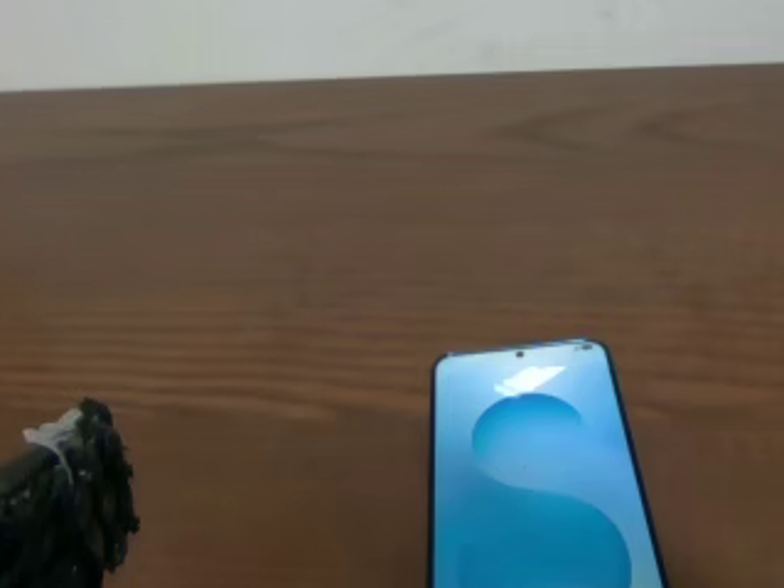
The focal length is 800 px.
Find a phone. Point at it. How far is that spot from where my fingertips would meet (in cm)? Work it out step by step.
Where the fingertips would meet: at (492, 483), depth ~ 9.5 cm
Phone: at (546, 567), depth ~ 24.7 cm
Forward = object depth - fingertip depth = 24.7 - 9.5 = 15.2 cm
Right of the fingertips ~ 1.5 cm
Down from the fingertips ~ 8.0 cm
Distance = sqrt(forward**2 + right**2 + down**2) = sqrt(15.2**2 + 1.5**2 + 8.0**2) = 17.2 cm
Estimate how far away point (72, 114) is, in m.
0.599
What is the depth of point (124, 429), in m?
0.324
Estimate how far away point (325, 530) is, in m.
0.277
